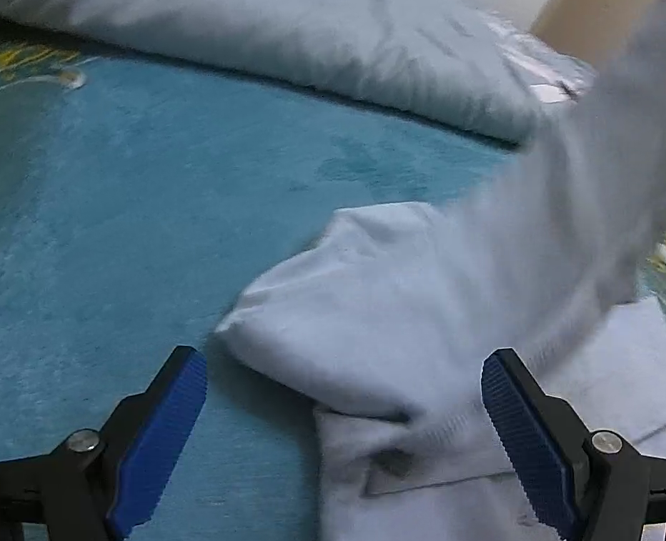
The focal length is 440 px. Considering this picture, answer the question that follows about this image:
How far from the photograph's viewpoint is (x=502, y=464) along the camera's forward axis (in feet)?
0.56

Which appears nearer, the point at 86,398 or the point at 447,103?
the point at 86,398

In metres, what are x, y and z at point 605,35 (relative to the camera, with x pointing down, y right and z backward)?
(-1.565, 1.880, -2.253)

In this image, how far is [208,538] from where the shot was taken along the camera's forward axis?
0.415 feet

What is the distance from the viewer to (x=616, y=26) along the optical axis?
2.16 metres

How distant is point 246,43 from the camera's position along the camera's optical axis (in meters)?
0.31

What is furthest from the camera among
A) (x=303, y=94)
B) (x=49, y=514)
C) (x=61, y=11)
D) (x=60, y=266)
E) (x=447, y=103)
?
(x=447, y=103)

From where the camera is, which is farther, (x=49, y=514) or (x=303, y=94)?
(x=303, y=94)

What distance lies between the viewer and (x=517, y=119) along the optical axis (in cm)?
42.9

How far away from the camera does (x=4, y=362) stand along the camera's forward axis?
0.13m

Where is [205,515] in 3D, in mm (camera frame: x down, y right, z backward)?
(87, -44, -132)

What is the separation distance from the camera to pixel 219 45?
30.0cm

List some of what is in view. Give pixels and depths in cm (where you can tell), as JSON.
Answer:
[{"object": "bed", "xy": [103, 186], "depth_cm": 20.3}, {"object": "shirt", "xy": [475, 322]}]

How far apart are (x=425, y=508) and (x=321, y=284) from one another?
0.10 meters

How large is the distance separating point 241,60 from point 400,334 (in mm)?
257

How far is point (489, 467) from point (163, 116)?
0.27 meters

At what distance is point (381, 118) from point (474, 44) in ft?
0.69

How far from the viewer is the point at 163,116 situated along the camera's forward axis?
0.845 feet
